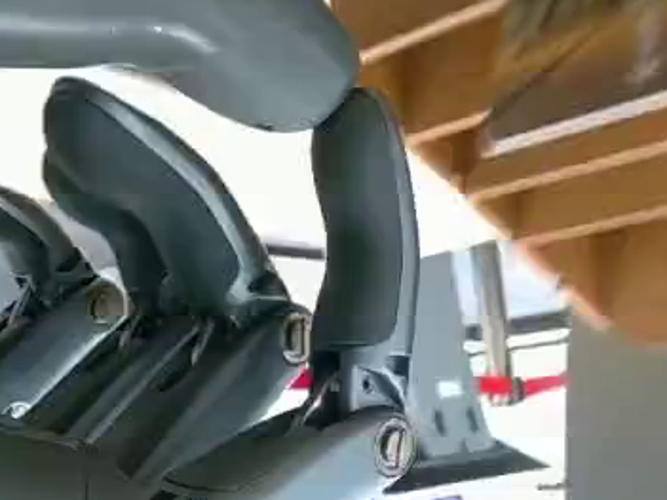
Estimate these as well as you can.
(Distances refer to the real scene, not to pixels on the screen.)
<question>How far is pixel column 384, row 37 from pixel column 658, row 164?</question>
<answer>About 79 mm.</answer>
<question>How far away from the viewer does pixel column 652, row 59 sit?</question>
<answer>About 120 mm.</answer>
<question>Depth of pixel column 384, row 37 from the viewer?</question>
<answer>About 167 mm.</answer>
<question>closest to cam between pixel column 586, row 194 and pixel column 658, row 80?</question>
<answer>Pixel column 658, row 80.</answer>
